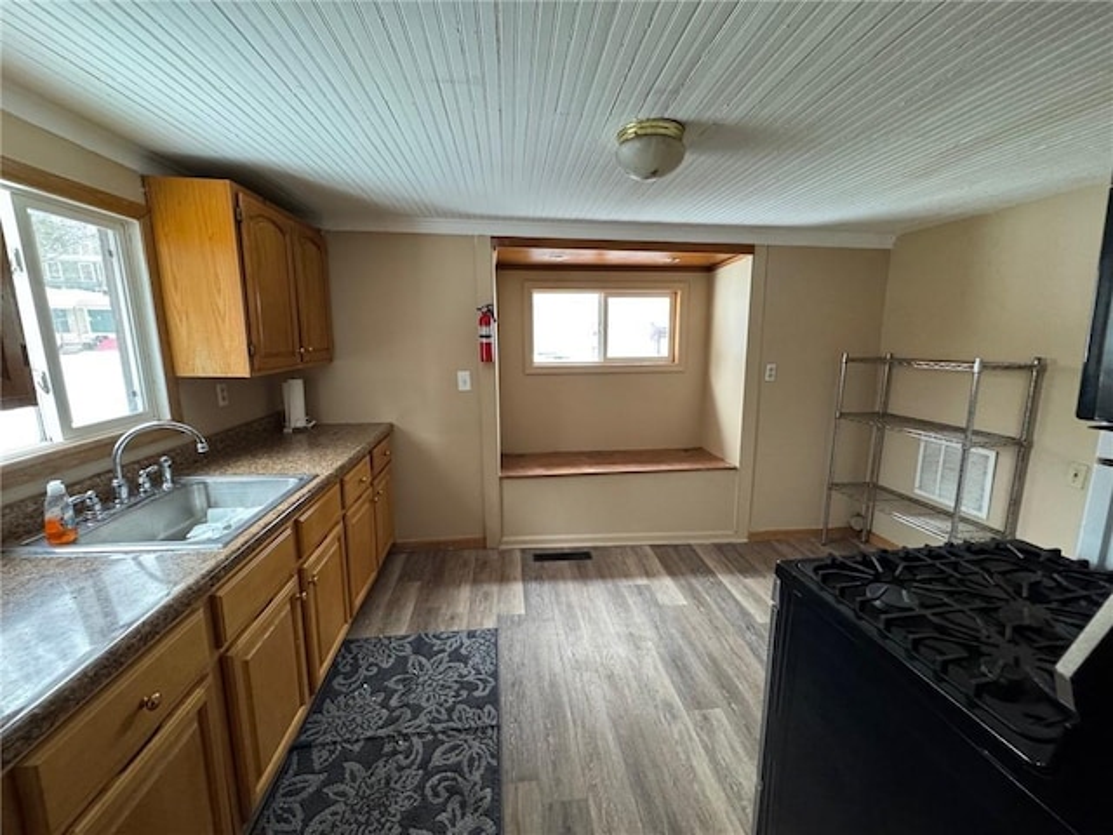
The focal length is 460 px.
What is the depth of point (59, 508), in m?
1.298
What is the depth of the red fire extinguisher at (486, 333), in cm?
293.9
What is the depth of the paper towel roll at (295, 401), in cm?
274.2
